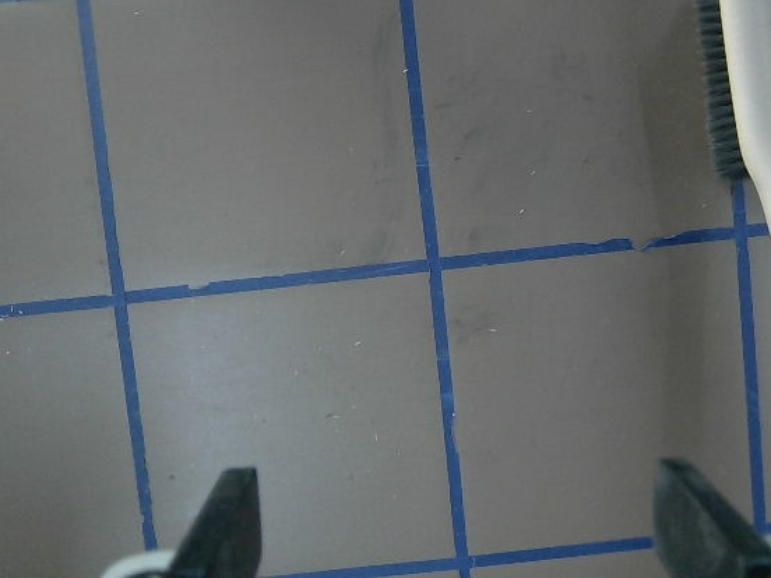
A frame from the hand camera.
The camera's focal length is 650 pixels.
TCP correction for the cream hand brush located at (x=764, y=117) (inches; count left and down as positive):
(-9.0, -4.5)
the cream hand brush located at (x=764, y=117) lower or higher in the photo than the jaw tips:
higher
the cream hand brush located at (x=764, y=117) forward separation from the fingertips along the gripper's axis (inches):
11.5
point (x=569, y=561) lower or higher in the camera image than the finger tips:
lower
